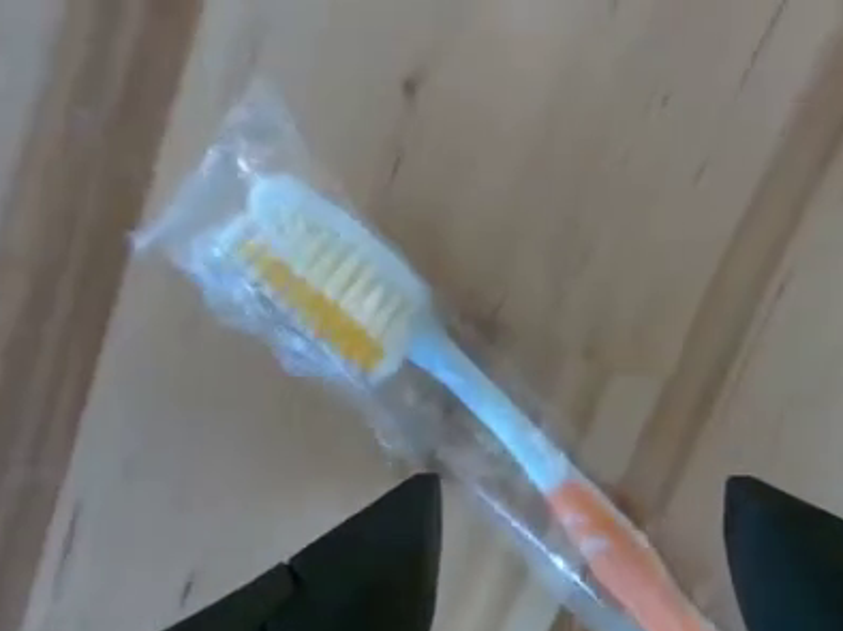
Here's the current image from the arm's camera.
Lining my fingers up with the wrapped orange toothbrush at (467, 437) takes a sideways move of 0.7 in left.
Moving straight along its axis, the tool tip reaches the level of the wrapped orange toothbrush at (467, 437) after 0.4 in.
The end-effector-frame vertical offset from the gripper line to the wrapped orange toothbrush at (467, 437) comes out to 0.3 in up.
